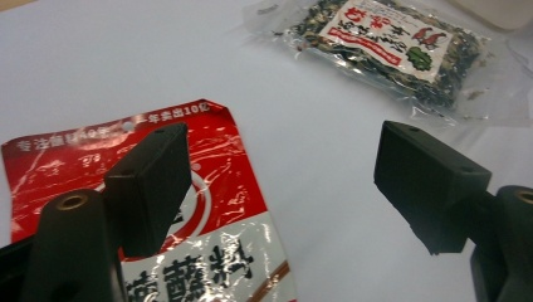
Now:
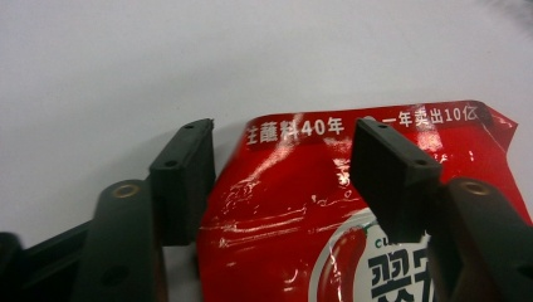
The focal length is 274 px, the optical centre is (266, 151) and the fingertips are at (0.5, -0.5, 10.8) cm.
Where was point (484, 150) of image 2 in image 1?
[219, 126]
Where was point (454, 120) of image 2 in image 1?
[192, 112]
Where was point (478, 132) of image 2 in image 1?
[212, 117]
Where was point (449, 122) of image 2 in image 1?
[188, 115]
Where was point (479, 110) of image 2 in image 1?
[207, 103]
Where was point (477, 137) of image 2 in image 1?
[212, 120]
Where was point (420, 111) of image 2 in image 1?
[165, 112]
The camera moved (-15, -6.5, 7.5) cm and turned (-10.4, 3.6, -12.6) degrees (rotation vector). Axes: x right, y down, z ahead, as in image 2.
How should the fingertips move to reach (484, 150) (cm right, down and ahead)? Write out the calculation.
Same point in image 1: (219, 126)
Lens distortion: small
With the camera's turn undone = (219, 126) rotated by (10.4, -3.6, 12.6) degrees = (212, 62)
Parallax in x = 212 - 484 = -272 px
Pixels from centre = 212 - 266 = -54 px
Depth = (focal length * move right - pixels from centre * move ahead) / parallax = (274 * (-15) - (-54) * 7.5) / (-272) = (-4110 - (-405)) / (-272) = -3705 / (-272) = 13.6 cm
Right of the camera ~ 11.0 cm
Down from the camera ~ -0.1 cm
Offset = (right, down, depth) - fingertips = (11.0, -0.1, 13.6) - (0.5, -0.5, 10.8) = (10.5, 0.4, 2.8) cm
Would closing now pinch that exact spot? no
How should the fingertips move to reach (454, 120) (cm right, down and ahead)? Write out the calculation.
Same point in image 1: (192, 112)
Lens distortion: small
With the camera's turn undone = (192, 112) rotated by (10.4, -3.6, 12.6) degrees = (186, 40)
Parallax in x = 186 - 454 = -268 px
Pixels from centre = 186 - 266 = -80 px
Depth = (focal length * move right - pixels from centre * move ahead) / parallax = (274 * (-15) - (-80) * 7.5) / (-268) = (-4110 - (-600)) / (-268) = -3510 / (-268) = 13.1 cm
Right of the camera = (x - centre x) * depth / focal length = (454 - 266) * 13.1 / 274 = 9.0 cm
Down from the camera = (y - centre y) * depth / focal length = (120 - 151) * 13.1 / 274 = -1.5 cm
Offset = (right, down, depth) - fingertips = (9.0, -1.5, 13.1) - (0.5, -0.5, 10.8) = (8.5, -1.0, 2.3) cm
Would closing now pinch that exact spot? no
